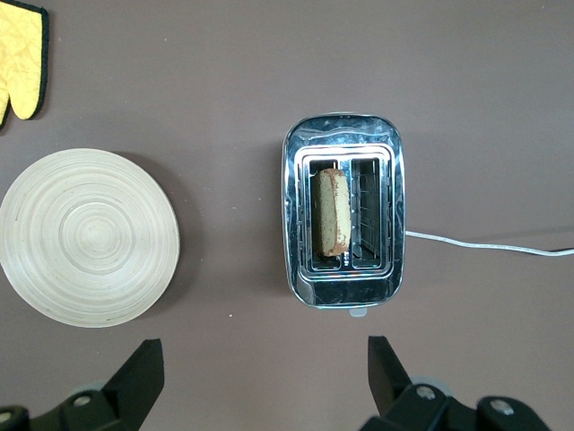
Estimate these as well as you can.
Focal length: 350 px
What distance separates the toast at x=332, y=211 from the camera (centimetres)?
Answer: Roughly 40.9 cm from the viewpoint.
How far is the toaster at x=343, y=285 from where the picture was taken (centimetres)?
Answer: Roughly 44.2 cm.
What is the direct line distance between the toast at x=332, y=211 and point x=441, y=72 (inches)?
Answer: ~14.8 in
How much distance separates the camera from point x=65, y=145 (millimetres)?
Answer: Depth: 598 mm.
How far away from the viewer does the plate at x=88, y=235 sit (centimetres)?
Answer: Maybe 60.2 cm.
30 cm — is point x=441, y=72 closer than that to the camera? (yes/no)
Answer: No
